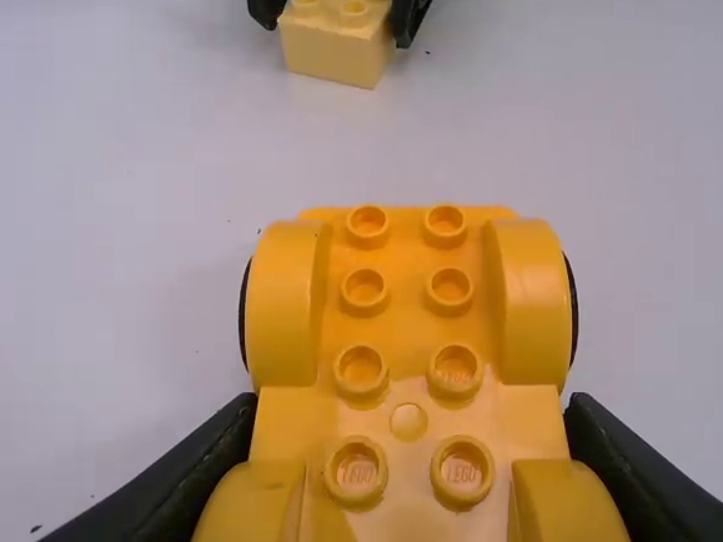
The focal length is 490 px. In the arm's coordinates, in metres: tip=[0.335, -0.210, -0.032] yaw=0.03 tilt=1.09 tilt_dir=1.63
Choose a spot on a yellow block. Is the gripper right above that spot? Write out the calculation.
Yellow block: pixel (337, 39)
Spot straight below the gripper: (407, 424)
Offset right in the picture ≈ -0.021 m
Offset up in the picture ≈ 0.114 m
Picture right, in the arm's axes = (cos(yaw), sin(yaw)) = (cos(0.03), sin(0.03)) = (1.000, 0.030)
Picture up, in the arm's axes = (-sin(yaw), cos(yaw)) = (-0.030, 1.000)
Move = offset right × picture right + offset up × picture up = -0.021 × (1.000, 0.030) + 0.114 × (-0.030, 1.000) = (-0.024, 0.113) m
New position = tip + move = (0.335, -0.210) + (-0.024, 0.113) = (0.311, -0.097) m
Length of the move = √((-0.024)² + 0.113²) = 0.116 m
Lined up (within 0.02 m)? 0.116 ≥ 0.02, so no
